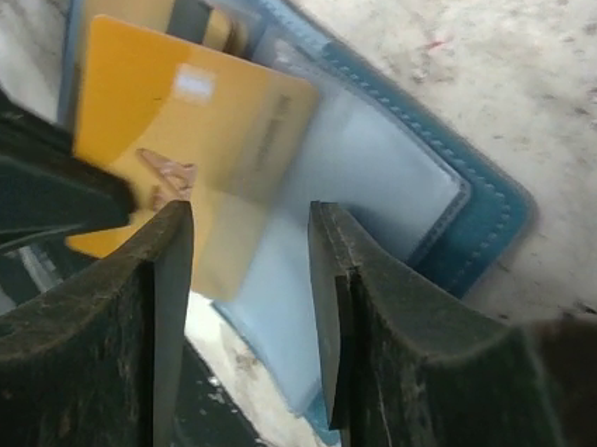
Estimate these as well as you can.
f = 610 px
**From the camera's view, the space between the card at (195,115) and the wallet lies on which side of the wallet, left or right?**
left

**After rotating the frame by 180°, which direction from the wallet, right or left, would you look to find the card at (195,115)?**
right

